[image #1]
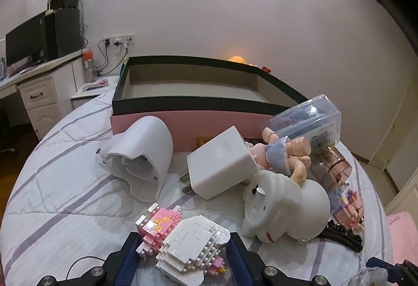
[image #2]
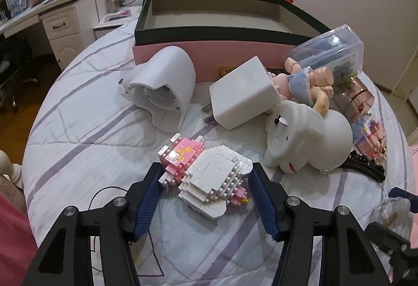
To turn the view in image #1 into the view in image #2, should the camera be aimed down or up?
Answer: down
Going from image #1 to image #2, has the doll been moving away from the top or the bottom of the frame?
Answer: the bottom
